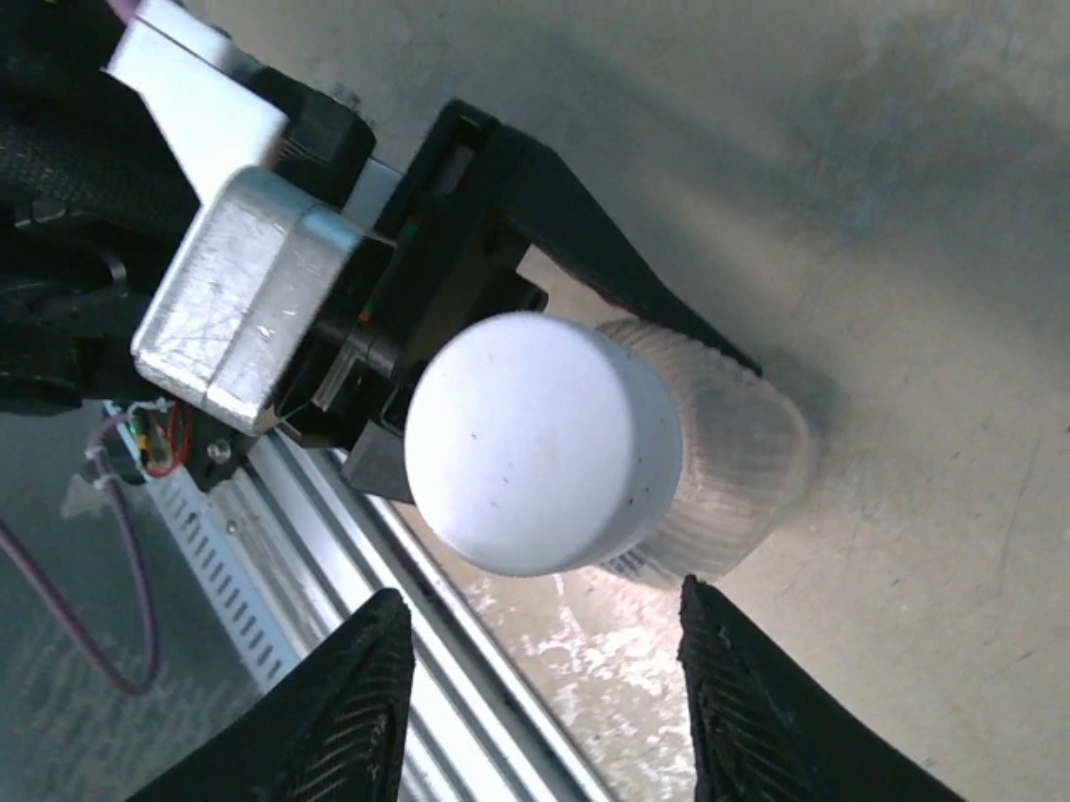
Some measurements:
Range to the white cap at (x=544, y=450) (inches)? I'd estimate 3.8 in.
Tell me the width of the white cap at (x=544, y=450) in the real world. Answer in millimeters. Best guess: 43 mm.
